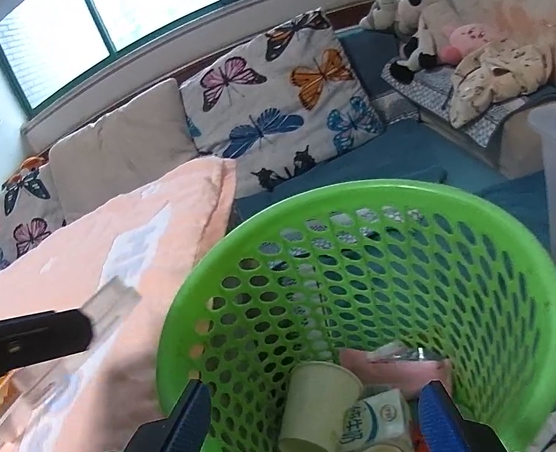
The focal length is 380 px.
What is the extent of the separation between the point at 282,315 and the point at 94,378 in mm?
187

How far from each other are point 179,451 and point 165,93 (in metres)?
1.27

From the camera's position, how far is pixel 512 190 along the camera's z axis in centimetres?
71.9

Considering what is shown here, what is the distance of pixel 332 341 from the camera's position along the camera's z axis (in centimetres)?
40.7

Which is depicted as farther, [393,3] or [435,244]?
[393,3]

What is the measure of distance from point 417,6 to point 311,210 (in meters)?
1.02

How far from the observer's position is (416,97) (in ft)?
3.61

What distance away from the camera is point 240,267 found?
1.064 ft

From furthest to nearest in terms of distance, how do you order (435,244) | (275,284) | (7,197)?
(7,197)
(275,284)
(435,244)

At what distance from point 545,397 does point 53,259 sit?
67.6 cm

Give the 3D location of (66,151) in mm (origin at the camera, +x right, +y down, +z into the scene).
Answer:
(-783, -304, 1253)

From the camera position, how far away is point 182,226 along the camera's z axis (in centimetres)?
43.8

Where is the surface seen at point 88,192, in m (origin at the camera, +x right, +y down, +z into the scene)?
(-0.677, -0.140, 1.250)

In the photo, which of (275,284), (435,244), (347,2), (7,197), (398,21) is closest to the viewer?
(435,244)

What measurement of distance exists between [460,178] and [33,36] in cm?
241.5

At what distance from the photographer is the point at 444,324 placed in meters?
0.35

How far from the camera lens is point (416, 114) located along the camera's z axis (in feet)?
4.08

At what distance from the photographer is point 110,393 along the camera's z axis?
253mm

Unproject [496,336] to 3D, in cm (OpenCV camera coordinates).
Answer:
(17.8, 8.6, 26.6)

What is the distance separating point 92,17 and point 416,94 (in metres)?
1.82

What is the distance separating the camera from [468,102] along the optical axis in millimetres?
758

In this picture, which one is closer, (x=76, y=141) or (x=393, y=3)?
(x=393, y=3)
